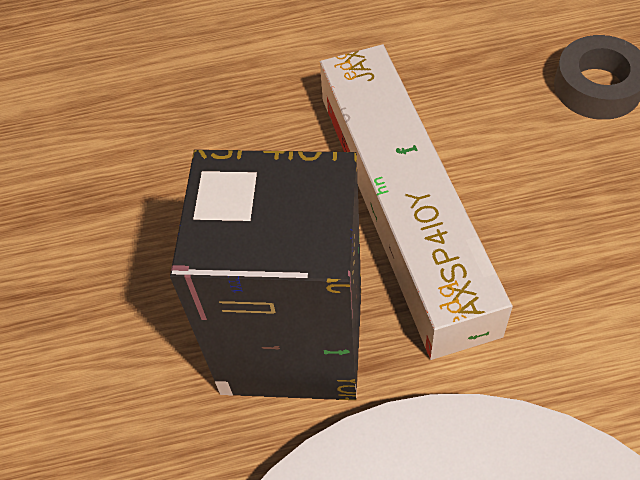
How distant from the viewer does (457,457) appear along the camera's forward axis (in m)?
0.40

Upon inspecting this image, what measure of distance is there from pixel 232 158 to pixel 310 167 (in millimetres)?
35

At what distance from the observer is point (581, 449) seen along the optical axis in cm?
39.3

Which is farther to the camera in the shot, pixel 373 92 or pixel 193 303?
pixel 373 92

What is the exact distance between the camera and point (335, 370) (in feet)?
1.31

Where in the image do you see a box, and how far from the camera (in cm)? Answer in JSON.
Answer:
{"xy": [273, 271], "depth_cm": 32.7}

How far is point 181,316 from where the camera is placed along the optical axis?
0.46 meters

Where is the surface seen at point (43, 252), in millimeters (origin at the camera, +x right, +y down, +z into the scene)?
(-166, 8, 493)

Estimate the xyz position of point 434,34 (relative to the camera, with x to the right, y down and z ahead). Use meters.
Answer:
(0.080, -0.143, 0.572)

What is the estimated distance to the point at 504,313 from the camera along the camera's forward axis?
0.42 meters

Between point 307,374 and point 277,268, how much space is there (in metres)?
0.10

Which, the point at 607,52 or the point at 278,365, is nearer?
the point at 278,365

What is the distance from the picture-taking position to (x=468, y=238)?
0.44m

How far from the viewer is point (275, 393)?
43.0 cm

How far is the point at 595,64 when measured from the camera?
54.2 cm

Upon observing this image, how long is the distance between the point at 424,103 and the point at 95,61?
23.3 cm

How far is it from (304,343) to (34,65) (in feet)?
1.08

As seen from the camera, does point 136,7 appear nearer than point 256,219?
No
